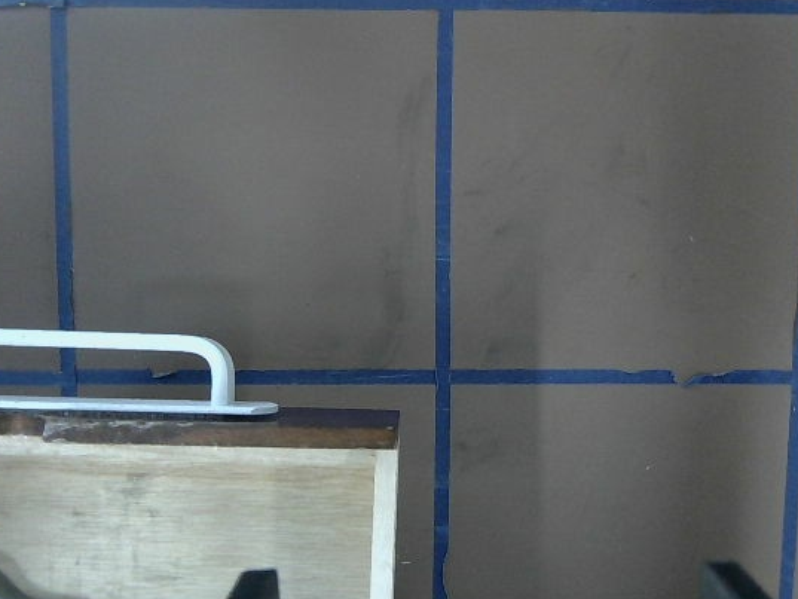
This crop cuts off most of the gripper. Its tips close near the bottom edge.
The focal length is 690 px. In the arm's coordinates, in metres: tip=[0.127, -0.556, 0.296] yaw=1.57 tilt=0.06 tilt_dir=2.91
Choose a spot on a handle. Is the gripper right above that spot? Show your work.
Handle: at (225, 402)
Where the gripper would land: (447, 400)
Offset right in the picture ≈ -0.103 m
Offset up in the picture ≈ 0.022 m
Picture right, in the arm's axes = (cos(yaw), sin(yaw)) = (cos(1.57), sin(1.57)) = (0.001, 1.000)
Picture up, in the arm's axes = (-sin(yaw), cos(yaw)) = (-1.000, 0.001)
Move = offset right × picture right + offset up × picture up = -0.103 × (0.001, 1.000) + 0.022 × (-1.000, 0.001) = (-0.022, -0.103) m
New position = tip + move = (0.127, -0.556) + (-0.022, -0.103) = (0.105, -0.659) m
Distance to move = √((-0.022)² + (-0.103)²) = 0.105 m
Lined up (within 0.02 m)? 0.105 ≥ 0.02, so no
